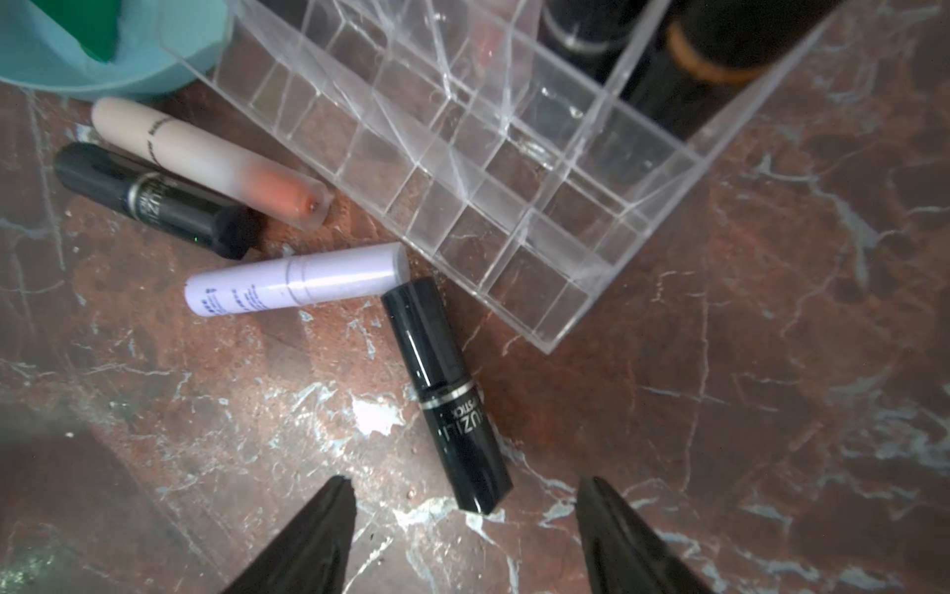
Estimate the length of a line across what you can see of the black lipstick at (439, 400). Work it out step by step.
Actual size ≈ 2.0 cm
Edge pixels: (420, 408), (476, 387)
Size in the image = √((476 - 420)² + (408 - 387)²) = 60 px
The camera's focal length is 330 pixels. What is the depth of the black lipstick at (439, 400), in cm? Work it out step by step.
Depth = focal length × actual size / size in the image = 330 × 2.0 / 60 = 11.0 cm
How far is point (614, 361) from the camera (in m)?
0.12
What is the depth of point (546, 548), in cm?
12.4
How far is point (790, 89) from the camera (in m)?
0.11
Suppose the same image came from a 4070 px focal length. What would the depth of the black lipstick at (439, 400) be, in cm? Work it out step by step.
Depth = focal length × actual size / size in the image = 4070 × 2.0 / 60 = 135.7 cm
